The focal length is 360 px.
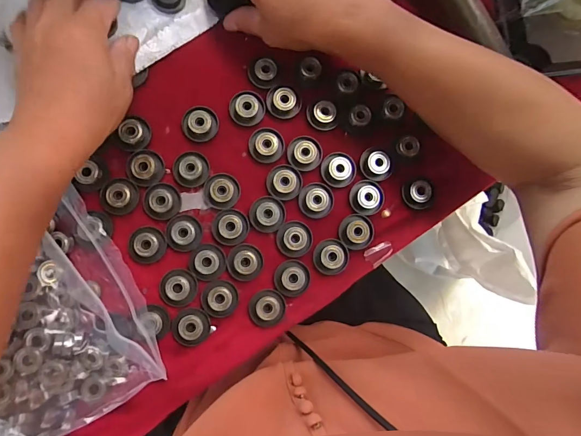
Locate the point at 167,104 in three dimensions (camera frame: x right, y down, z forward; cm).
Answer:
(-11.6, -10.6, 33.9)

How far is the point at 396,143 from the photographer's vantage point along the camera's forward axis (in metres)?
0.355

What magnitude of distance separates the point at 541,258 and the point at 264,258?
0.710 ft

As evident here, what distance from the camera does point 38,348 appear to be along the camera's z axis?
0.292 m

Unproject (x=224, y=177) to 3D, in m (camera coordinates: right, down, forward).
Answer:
(-0.061, -0.038, 0.336)

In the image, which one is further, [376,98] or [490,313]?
[490,313]

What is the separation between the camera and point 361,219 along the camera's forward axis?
343 mm

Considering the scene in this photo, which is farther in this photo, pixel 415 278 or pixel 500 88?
pixel 415 278

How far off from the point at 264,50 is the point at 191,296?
241 mm

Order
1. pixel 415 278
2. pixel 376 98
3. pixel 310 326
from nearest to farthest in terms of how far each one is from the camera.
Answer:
1. pixel 376 98
2. pixel 310 326
3. pixel 415 278

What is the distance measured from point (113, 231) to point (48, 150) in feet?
0.360

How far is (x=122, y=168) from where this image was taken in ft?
1.092

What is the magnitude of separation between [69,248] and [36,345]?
81mm

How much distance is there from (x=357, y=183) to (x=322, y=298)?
116 millimetres

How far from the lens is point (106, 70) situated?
0.253 m

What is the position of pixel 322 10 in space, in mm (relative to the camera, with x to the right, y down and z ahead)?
(24, -158, 275)

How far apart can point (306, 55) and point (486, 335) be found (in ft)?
3.508

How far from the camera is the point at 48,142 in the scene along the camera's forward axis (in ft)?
0.755

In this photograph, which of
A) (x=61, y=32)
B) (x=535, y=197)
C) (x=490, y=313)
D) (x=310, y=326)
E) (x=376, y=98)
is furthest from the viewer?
(x=490, y=313)

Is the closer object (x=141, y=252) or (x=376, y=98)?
(x=141, y=252)

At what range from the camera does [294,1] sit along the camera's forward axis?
0.278 m

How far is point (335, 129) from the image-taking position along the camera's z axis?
0.350 meters

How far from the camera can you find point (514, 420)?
0.206 m
